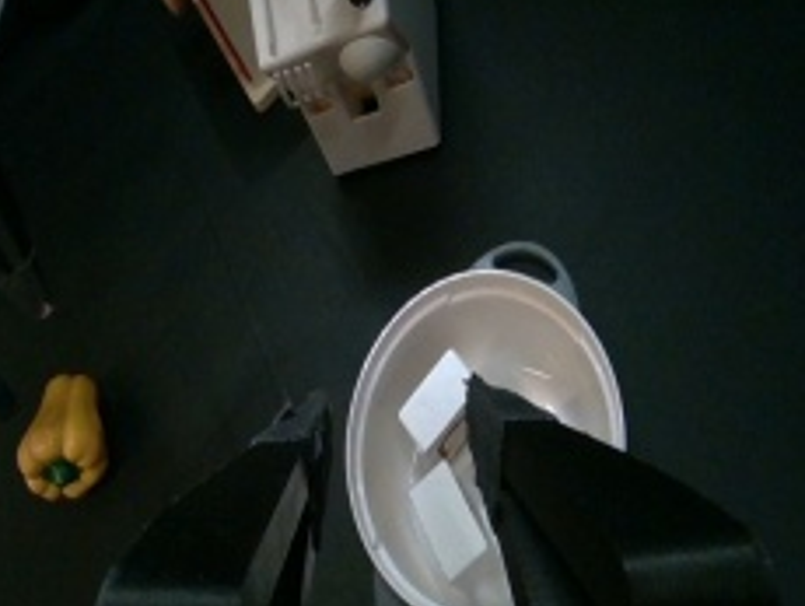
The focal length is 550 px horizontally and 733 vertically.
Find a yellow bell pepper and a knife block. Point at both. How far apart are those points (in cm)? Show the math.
Yellow bell pepper: pixel (64, 446), depth ≈ 34.1 cm
Knife block: pixel (362, 82), depth ≈ 28.3 cm
Difference across the image ≈ 23.9 cm
Depth difference = 34.1 - 28.3 = 5.8 cm
Distance = √(difference across the image² + depth difference²) = √(23.9² + 5.8²) = 24.6 cm
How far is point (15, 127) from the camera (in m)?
0.54
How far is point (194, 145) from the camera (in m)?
0.44
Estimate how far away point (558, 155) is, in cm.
31.6
